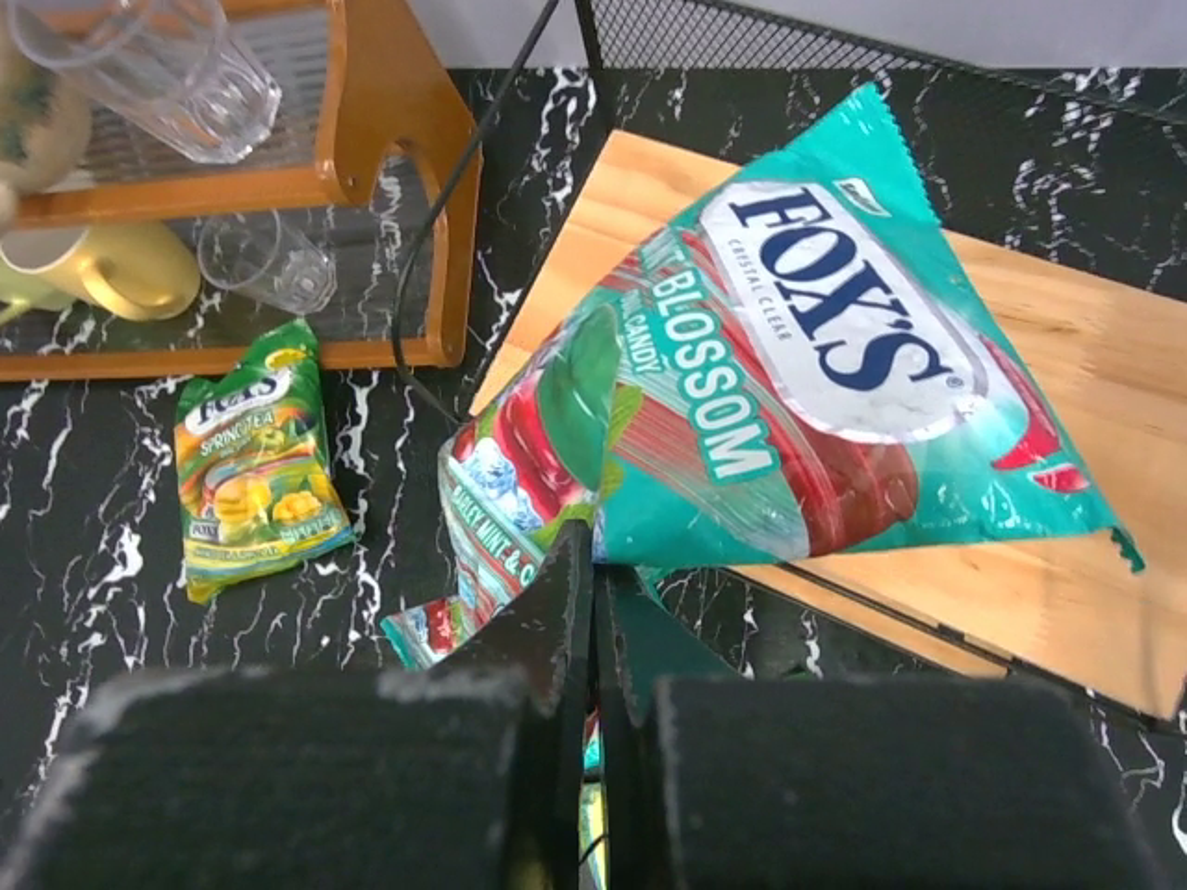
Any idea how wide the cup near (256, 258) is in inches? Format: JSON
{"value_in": 2.1}

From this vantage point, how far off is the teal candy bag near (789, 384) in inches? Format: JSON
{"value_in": 4.9}

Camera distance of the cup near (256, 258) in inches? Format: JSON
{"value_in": 18.4}

